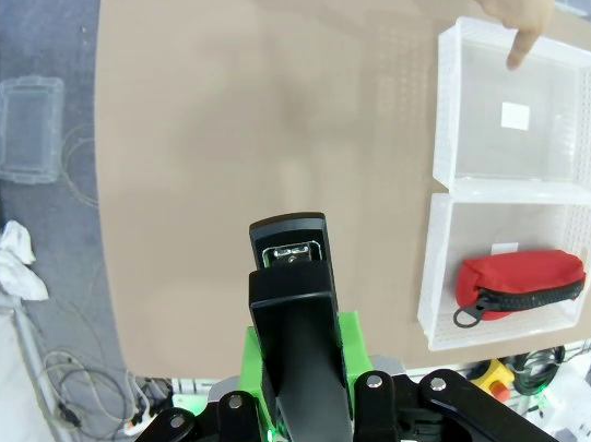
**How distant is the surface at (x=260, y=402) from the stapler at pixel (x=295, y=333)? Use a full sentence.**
From the stapler at pixel (x=295, y=333) to the surface at (x=260, y=402) it is 24 millimetres.

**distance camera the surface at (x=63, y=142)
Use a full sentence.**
The estimated depth of the surface at (x=63, y=142) from the camera is 1261 millimetres.

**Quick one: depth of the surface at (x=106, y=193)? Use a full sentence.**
The distance between the lens and the surface at (x=106, y=193) is 473 millimetres.

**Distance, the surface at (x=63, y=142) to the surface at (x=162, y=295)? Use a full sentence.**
The distance of the surface at (x=63, y=142) from the surface at (x=162, y=295) is about 1069 millimetres.

